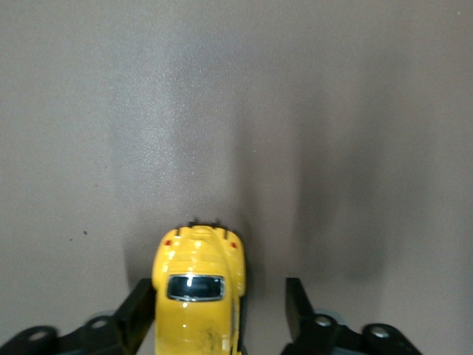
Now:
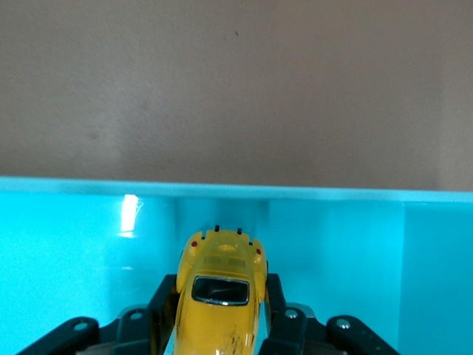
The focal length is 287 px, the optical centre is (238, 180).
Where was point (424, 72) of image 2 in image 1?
[340, 274]
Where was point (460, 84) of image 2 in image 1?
[400, 285]
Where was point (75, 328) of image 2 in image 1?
on the gripper
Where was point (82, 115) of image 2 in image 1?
out of view
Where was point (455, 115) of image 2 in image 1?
[389, 323]
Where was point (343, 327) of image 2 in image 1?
on the gripper
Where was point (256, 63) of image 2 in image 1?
[95, 281]
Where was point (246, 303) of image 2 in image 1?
moved
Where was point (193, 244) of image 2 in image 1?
moved
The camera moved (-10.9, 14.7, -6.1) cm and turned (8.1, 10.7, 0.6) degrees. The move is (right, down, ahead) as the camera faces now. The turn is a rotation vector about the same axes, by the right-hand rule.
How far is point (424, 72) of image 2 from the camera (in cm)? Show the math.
In image 1: (340, 274)
Lens distortion: small
Without the rotation = (340, 274) rotated by (-8.1, -10.7, -0.6) degrees = (288, 315)
Parallax in y = 315 − 72 = 243 px
Pixels from centre = 315 − 180 = 135 px
Depth = (focal length × move down − pixels from centre × move ahead) / parallax = (287 × 14.7 − 135 × (-6.1)) / 243 = (4218.9 − (-823.5)) / 243 = 5042.4 / 243 = 20.8 cm
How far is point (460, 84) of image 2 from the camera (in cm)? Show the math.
In image 1: (400, 285)
Lens distortion: small
Without the rotation = (400, 285) rotated by (-8.1, -10.7, -0.6) degrees = (344, 321)
Parallax in y = 321 − 84 = 237 px
Pixels from centre = 321 − 180 = 141 px
Depth = (focal length × move down − pixels from centre × move ahead) / parallax = (287 × 14.7 − 141 × (-6.1)) / 237 = (4218.9 − (-860.1)) / 237 = 5079 / 237 = 21.4 cm
